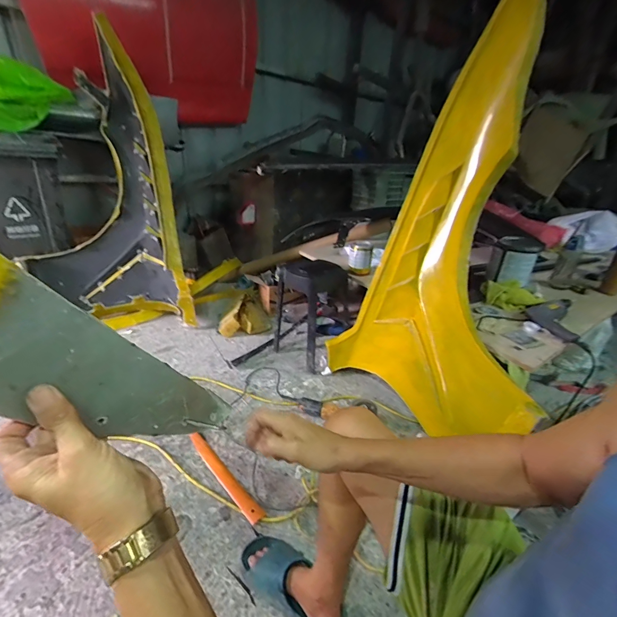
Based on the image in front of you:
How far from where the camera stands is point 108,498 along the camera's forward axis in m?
0.231

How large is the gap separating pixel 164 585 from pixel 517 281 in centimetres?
156.4

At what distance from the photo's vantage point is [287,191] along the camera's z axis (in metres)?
2.106

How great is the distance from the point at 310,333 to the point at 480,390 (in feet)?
2.259

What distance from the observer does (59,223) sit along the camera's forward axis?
1.702 metres

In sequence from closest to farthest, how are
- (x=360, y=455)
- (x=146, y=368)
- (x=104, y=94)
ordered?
(x=146, y=368) → (x=360, y=455) → (x=104, y=94)

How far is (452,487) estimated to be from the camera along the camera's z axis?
0.391 m

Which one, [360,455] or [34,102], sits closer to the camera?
[360,455]

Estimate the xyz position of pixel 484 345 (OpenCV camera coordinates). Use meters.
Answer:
(0.563, 0.118, 1.087)

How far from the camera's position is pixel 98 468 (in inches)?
9.22

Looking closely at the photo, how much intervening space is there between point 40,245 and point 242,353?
1.141 m

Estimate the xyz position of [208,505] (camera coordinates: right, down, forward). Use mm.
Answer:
(-274, 539, 929)

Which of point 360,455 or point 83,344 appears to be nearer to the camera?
point 83,344

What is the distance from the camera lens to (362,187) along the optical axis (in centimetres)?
229.6

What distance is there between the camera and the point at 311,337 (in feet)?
4.756

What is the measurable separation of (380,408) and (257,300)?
1.040 meters

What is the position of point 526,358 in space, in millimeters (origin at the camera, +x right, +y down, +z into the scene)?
(666, 152, 1039)

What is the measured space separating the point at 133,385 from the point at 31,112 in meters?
1.868

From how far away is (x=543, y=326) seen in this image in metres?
1.182

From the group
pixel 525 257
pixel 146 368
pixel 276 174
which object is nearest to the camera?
pixel 146 368

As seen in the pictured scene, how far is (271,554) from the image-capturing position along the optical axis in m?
0.783

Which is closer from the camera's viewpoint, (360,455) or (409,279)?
(360,455)

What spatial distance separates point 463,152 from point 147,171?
1450 mm
